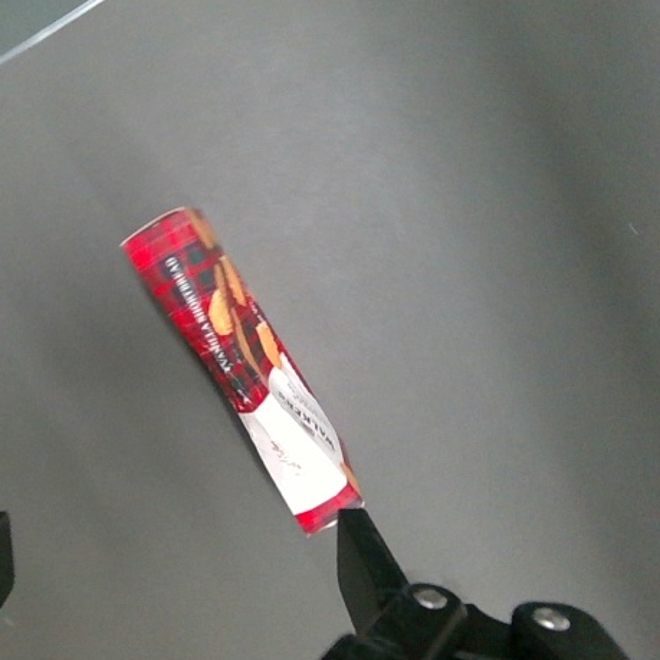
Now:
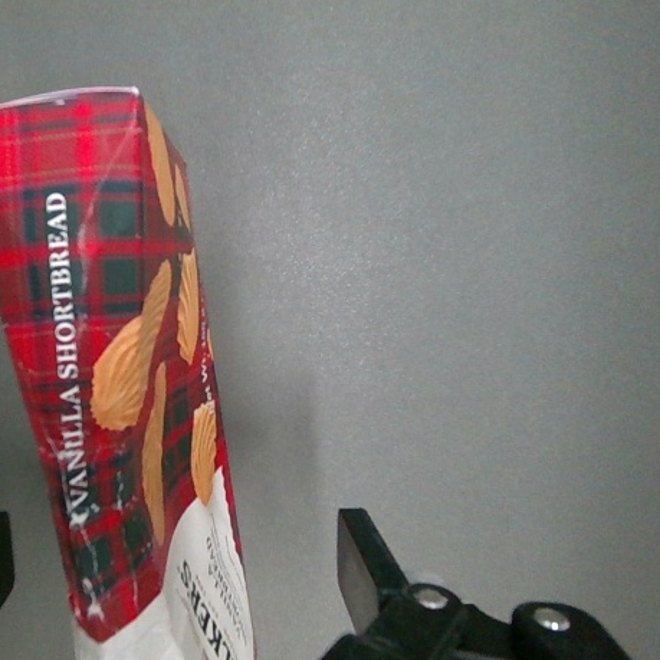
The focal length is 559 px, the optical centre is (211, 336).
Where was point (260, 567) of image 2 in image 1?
[327, 398]
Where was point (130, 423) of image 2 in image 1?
[230, 331]
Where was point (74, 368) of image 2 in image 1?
[202, 317]
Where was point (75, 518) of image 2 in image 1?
[225, 369]
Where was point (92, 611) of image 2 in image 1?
[245, 401]
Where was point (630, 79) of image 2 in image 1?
[407, 63]
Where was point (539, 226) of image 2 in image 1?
[394, 158]
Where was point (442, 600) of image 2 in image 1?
on the gripper
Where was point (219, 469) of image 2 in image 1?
[282, 353]
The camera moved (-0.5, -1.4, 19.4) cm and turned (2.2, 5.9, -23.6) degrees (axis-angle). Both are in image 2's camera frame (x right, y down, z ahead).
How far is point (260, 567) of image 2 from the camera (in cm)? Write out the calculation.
In image 1: (327, 398)
Lens distortion: small
Without the rotation = (327, 398) rotated by (-2.2, -5.9, 23.6) degrees = (232, 448)
Disparity in y = 448 - 567 = -119 px
Pixels from centre = 448 - 336 = 112 px
Depth = (focal length · move down - pixels from centre · move ahead) / disparity = (559 · (-1.4) - 112 · 19.4) / (-119) = (-782.6 - 2172.8) / (-119) = -2955.4 / (-119) = 24.8 cm
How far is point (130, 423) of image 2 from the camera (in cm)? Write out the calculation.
In image 1: (230, 331)
Lens distortion: small
Without the rotation = (230, 331) rotated by (-2.2, -5.9, 23.6) degrees = (170, 348)
Disparity in y = 348 - 423 = -75 px
Pixels from centre = 348 - 336 = 12 px
Depth = (focal length · move down - pixels from centre · move ahead) / disparity = (559 · (-1.4) - 12 · 19.4) / (-75) = (-782.6 - 232.8) / (-75) = -1015.4 / (-75) = 13.5 cm
